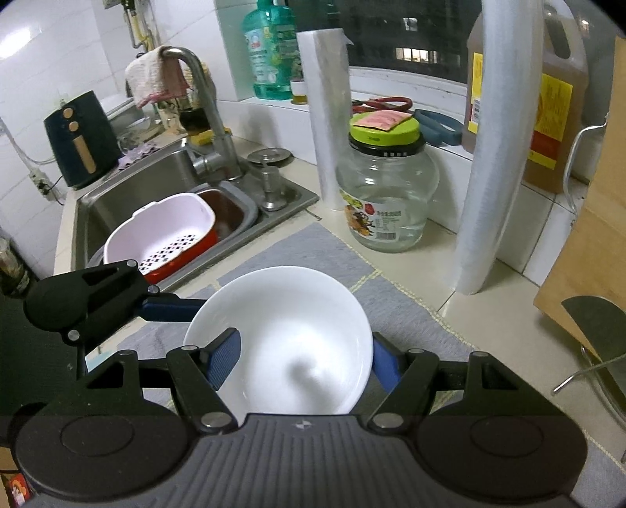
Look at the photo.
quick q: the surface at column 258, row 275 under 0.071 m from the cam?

no

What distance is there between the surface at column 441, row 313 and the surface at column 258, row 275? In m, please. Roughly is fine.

0.20 m

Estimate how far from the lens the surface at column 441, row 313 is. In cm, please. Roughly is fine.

27 cm

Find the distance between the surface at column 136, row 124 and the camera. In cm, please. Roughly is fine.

88 cm

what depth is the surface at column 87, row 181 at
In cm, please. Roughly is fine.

73 cm

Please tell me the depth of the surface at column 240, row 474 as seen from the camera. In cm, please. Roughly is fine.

4 cm

